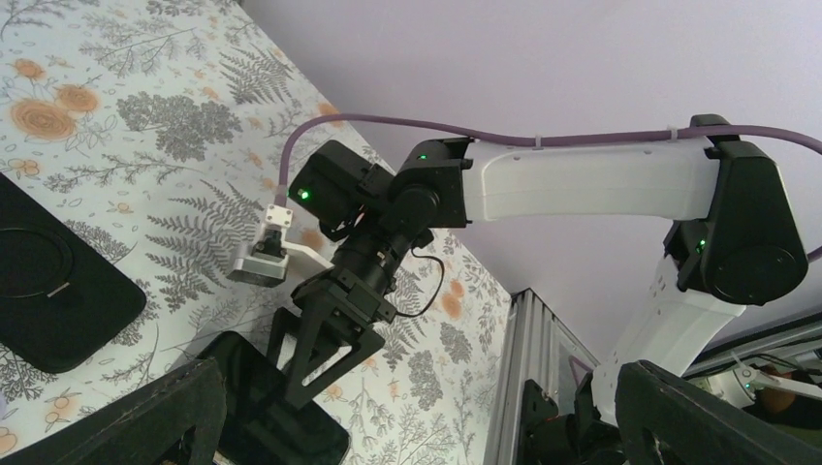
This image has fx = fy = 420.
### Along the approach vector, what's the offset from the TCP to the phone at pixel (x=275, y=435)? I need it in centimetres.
approximately 15.9cm

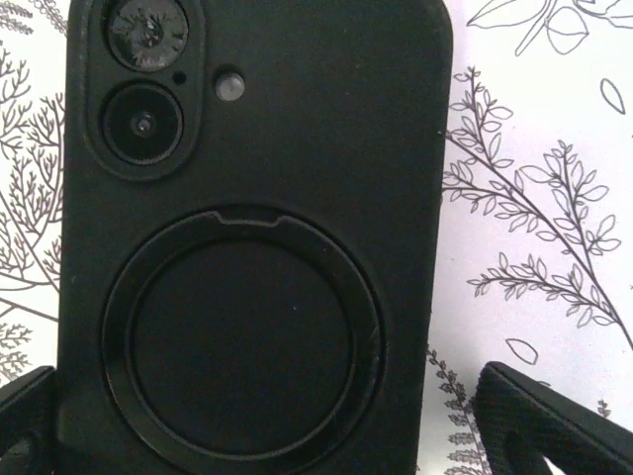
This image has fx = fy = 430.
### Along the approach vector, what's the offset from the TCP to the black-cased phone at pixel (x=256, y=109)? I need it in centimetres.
approximately 1.6cm

